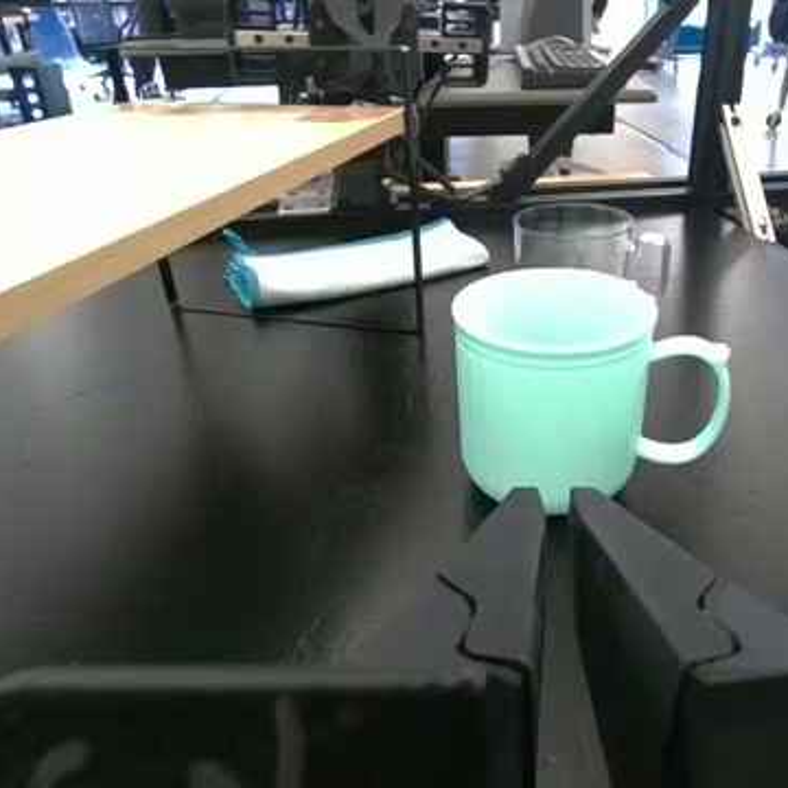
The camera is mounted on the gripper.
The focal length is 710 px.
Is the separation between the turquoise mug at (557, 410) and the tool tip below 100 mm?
No

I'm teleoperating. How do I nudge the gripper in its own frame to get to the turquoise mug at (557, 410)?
Right by 14 mm; down by 41 mm; forward by 160 mm

